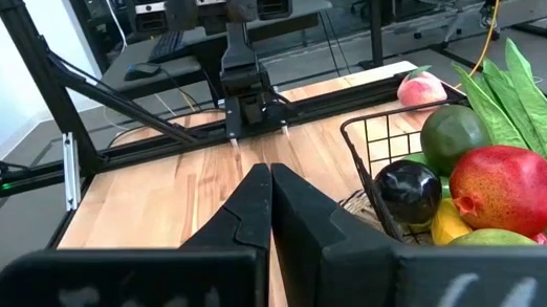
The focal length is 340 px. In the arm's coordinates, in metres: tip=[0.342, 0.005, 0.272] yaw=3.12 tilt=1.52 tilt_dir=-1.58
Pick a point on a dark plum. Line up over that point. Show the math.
Dark plum: at (408, 188)
Spot straight below the gripper: below the picture
Error right in the picture ≈ 0.113 m
Error up in the picture ≈ 0.173 m
Picture right, in the arm's axes = (cos(yaw), sin(yaw)) = (cos(3.12), sin(3.12)) = (-1.000, 0.022)
Picture up, in the arm's axes = (-sin(yaw), cos(yaw)) = (-0.022, -1.000)
Move = error right × picture right + error up × picture up = 0.113 × (-1.000, 0.022) + 0.173 × (-0.022, -1.000) = (-0.117, -0.171) m
New position = tip + move = (0.342, 0.005) + (-0.117, -0.171) = (0.225, -0.166) m
Distance to move = √((-0.117)² + (-0.171)²) = 0.207 m
Lined up before the move (within 0.02 m)? 0.207 ≥ 0.02, so no
